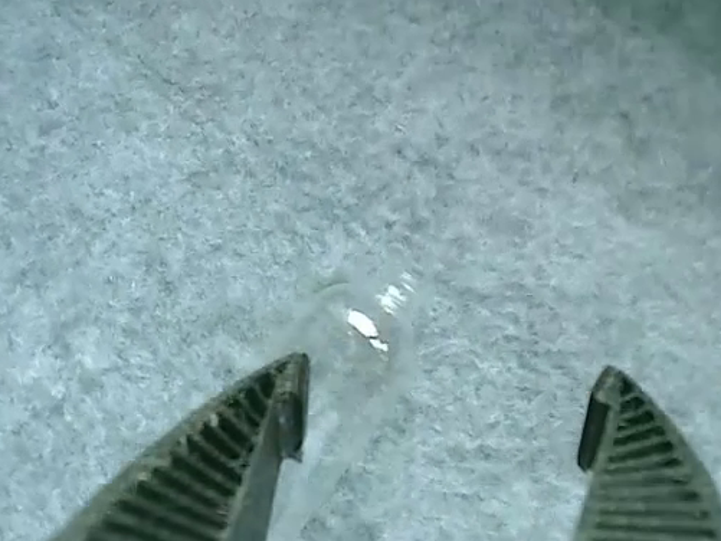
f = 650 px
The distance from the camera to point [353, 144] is 260 mm.
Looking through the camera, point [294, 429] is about 114 mm away.
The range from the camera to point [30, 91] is 292 mm.
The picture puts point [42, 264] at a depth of 261 mm.
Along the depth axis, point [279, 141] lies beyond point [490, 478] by 56 mm.
